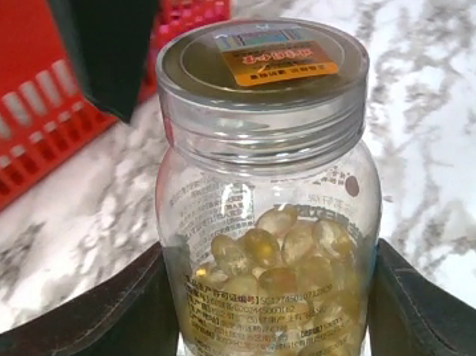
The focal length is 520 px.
Prompt: Depth to the bottle near x=271, y=187, please.
[a] 67 mm
[b] 134 mm
[c] 95 mm
Response: c

Prompt: Depth to the lid near x=261, y=94, please.
[a] 85 mm
[b] 168 mm
[c] 652 mm
[d] 331 mm
Response: a

Prompt: open gripper how much for the lid near x=261, y=94?
[a] 37 mm
[b] 123 mm
[c] 67 mm
Response: a

Prompt: What distance separates the bottle near x=271, y=187 from the lid near x=261, y=94, in mm?
Response: 18 mm

